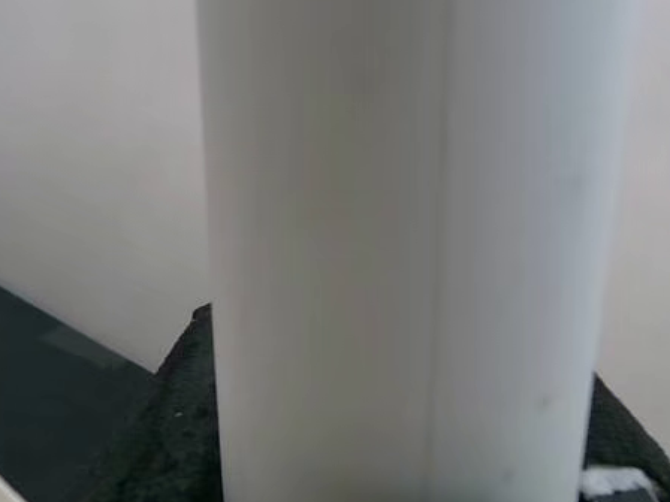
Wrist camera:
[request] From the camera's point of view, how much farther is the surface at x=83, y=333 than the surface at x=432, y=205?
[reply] 19.5 inches
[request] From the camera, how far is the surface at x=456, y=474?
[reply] 2.4 inches
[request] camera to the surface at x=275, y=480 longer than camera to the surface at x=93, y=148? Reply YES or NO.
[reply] NO
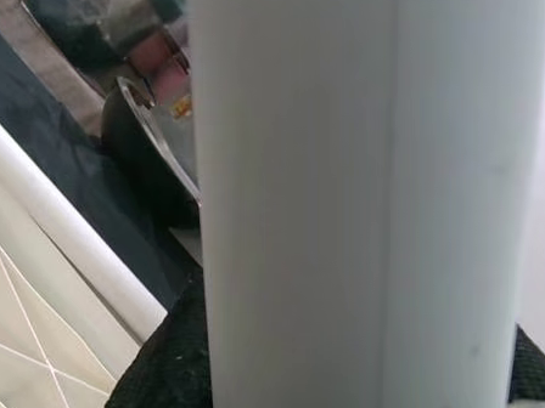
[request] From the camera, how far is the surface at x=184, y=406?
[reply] 2.3 inches
